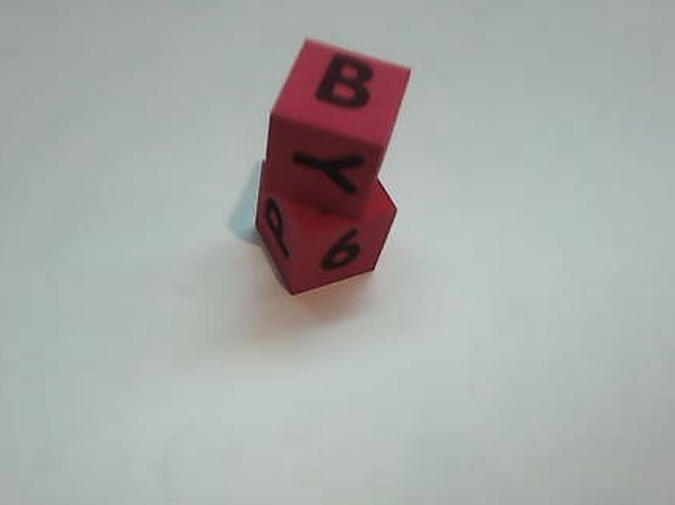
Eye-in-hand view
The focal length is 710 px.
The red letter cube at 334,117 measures 5cm across.
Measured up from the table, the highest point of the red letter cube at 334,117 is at 10cm.
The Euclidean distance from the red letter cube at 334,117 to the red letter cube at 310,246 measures 6cm.
